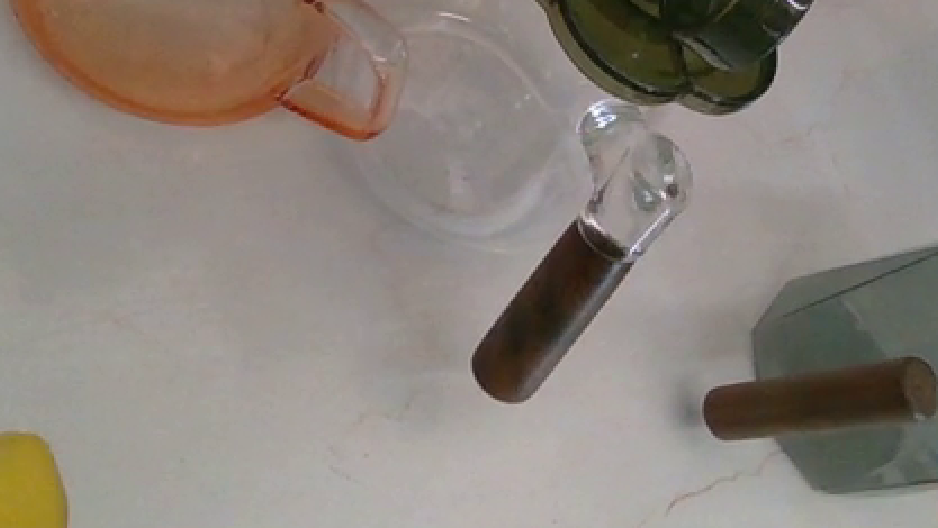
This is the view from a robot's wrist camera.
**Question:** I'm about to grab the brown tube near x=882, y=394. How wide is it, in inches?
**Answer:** 0.7

